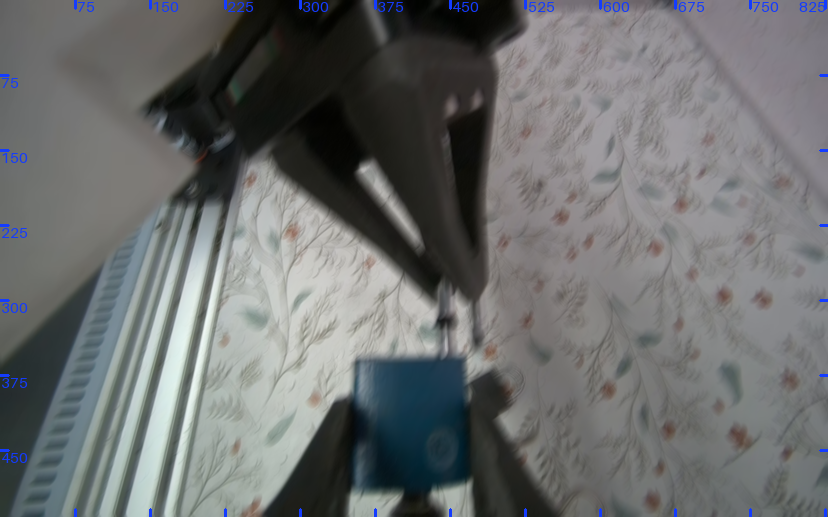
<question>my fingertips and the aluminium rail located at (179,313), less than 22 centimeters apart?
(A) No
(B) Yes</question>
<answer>A</answer>
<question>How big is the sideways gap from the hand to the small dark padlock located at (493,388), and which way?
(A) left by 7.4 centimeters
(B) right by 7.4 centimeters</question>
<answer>B</answer>
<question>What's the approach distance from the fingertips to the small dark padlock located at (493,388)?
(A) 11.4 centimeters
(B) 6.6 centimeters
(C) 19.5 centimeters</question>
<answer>A</answer>
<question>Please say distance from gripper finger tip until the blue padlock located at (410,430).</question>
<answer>0.9 centimeters</answer>
